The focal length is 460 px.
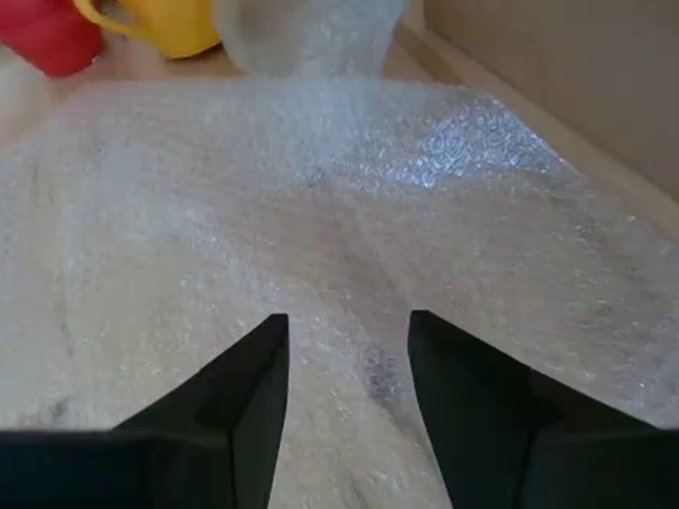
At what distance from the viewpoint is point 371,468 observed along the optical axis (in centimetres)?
19.5

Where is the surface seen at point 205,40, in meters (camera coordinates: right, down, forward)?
(-0.104, -0.167, 0.353)

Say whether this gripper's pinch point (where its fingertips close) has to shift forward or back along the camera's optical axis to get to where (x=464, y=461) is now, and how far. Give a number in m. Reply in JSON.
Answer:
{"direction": "back", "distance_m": 0.030}

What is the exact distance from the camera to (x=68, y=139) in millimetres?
331

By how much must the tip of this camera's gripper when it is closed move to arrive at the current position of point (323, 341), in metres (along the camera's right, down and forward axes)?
(-0.013, 0.024, 0.118)

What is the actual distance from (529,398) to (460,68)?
0.290 metres

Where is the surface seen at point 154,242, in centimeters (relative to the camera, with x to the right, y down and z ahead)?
(-11.1, -0.7, 27.1)

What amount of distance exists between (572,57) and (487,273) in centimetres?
12.3

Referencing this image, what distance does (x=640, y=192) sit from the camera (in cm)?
24.6

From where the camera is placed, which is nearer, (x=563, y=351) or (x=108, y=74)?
(x=563, y=351)

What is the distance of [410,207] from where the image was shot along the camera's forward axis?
26.0cm

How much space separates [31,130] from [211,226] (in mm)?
195

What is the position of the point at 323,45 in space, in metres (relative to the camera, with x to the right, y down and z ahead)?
(-0.012, -0.156, 0.343)

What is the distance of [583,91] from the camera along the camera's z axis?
253 millimetres

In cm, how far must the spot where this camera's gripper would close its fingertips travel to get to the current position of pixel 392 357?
11.5

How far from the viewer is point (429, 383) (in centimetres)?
9.4

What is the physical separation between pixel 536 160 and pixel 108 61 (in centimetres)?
34.3

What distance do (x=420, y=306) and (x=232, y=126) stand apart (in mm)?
181

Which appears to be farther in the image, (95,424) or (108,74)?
(108,74)

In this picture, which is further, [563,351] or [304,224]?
[304,224]

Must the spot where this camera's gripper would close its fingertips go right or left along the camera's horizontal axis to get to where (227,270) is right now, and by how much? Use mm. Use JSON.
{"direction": "left", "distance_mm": 67}

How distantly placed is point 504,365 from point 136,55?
40.1cm

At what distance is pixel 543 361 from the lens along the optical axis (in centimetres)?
20.9

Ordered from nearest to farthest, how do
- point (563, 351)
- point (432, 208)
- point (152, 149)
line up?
point (563, 351) → point (432, 208) → point (152, 149)

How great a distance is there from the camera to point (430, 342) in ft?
0.301

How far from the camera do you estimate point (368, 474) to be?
7.65 inches

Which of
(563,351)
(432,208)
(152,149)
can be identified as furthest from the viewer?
(152,149)
